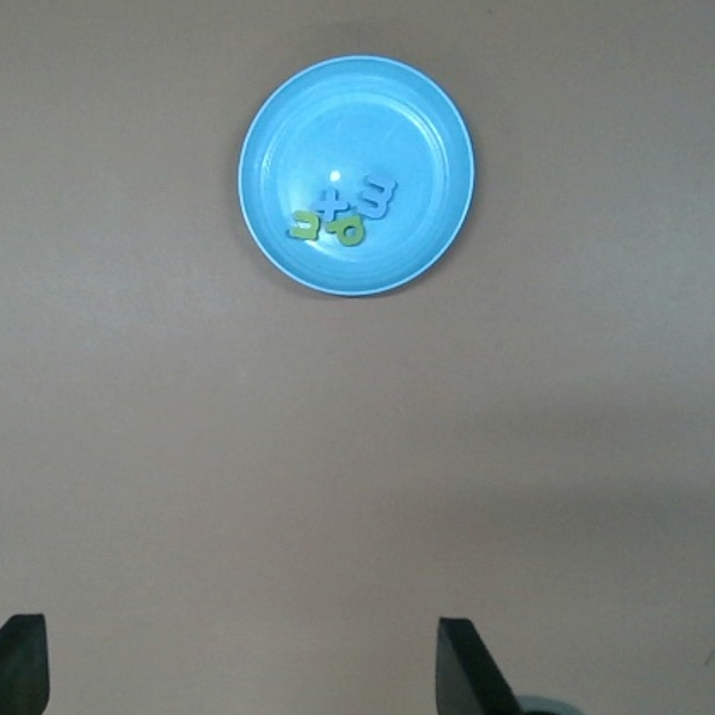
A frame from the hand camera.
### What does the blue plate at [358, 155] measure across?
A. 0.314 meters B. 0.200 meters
B

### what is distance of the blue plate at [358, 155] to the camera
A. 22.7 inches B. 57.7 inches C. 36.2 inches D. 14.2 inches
A

